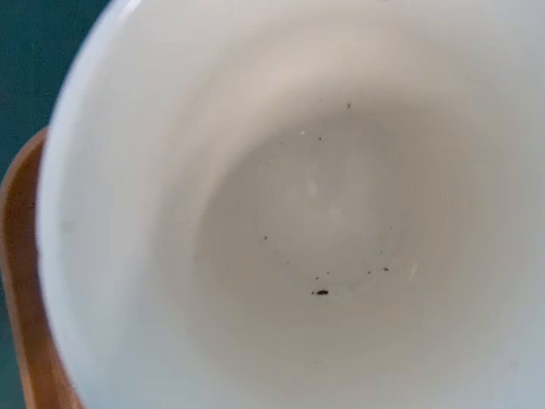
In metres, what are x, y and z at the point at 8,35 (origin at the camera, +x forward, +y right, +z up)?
(0.185, -0.087, 0.054)

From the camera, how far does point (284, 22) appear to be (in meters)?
0.080

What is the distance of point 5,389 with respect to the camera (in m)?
0.189

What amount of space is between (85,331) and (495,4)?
0.219 feet

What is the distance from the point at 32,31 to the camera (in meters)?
0.184

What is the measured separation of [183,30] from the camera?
2.77 inches

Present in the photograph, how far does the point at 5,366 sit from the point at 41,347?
0.018 metres

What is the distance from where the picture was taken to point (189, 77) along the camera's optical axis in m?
0.077

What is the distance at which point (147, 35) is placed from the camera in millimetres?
67

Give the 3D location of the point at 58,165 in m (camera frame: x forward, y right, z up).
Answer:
(0.063, -0.024, 0.004)

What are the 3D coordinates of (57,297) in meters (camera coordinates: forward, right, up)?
(0.064, -0.025, -0.010)

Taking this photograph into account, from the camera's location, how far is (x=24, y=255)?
17.9cm

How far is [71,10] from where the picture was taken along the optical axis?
0.600 ft

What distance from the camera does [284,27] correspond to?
0.081 metres
